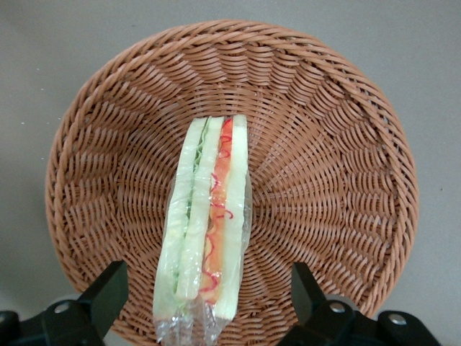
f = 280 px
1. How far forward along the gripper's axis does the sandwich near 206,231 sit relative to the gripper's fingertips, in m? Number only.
0.011
